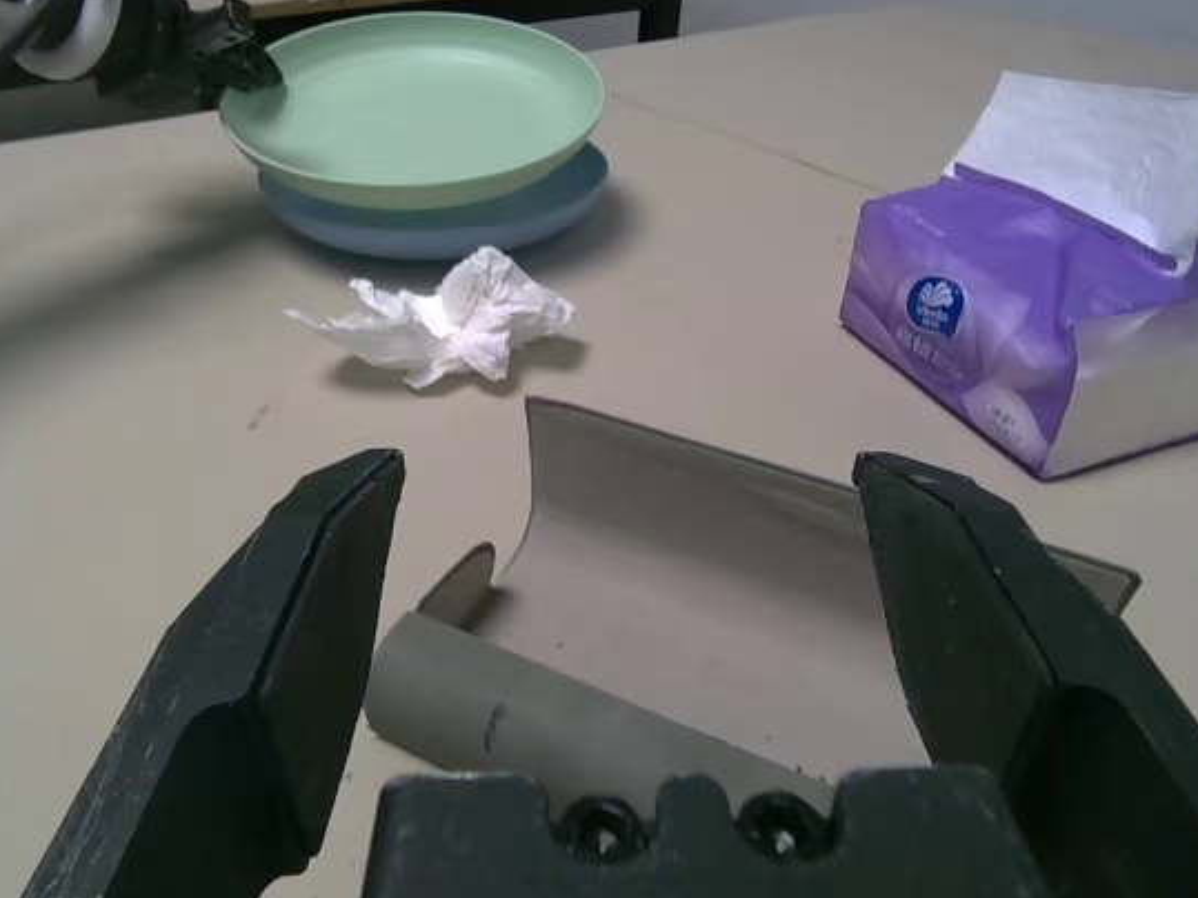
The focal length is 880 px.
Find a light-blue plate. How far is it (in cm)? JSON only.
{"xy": [527, 216], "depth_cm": 41.0}
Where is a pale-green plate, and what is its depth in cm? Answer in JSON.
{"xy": [412, 110], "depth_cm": 48.5}
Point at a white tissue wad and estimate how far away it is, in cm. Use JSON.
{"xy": [487, 310], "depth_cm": 33.6}
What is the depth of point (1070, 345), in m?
0.274
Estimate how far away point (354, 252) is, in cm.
43.1
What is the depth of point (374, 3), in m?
1.117
